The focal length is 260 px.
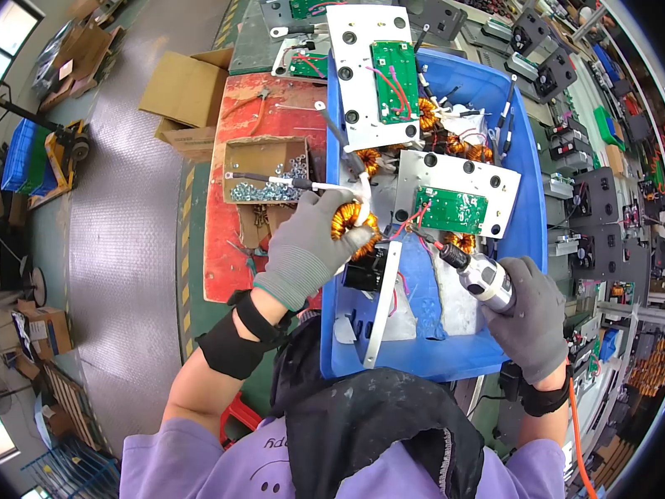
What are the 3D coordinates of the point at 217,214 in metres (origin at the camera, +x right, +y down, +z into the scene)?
(-0.267, -0.081, 0.547)

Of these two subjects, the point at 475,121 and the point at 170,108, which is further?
the point at 170,108

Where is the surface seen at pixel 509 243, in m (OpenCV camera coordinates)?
(0.399, -0.011, 0.472)

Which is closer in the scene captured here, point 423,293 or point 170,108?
point 423,293

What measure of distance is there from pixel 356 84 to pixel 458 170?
0.246 m

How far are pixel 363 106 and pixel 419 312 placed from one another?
0.447 meters

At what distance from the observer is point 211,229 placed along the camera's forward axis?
543mm

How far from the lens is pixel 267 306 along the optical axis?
0.238m

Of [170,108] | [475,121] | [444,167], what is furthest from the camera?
[170,108]

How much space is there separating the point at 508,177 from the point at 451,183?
0.454ft

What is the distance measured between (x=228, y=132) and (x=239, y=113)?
0.059m

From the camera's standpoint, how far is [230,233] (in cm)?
54.8

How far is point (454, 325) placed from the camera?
53.4cm

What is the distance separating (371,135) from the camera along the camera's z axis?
0.430 m

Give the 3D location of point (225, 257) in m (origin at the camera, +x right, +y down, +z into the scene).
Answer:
(-0.243, 0.018, 0.547)

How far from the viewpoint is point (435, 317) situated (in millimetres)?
548

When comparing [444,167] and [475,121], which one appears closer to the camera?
[444,167]

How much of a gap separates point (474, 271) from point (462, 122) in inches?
16.73

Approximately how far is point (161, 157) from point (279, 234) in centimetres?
156.4

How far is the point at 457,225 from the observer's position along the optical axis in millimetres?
472

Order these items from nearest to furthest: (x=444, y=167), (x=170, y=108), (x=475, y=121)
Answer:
(x=444, y=167) < (x=475, y=121) < (x=170, y=108)

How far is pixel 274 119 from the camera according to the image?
1.813 ft

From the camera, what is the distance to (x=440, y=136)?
0.492 metres
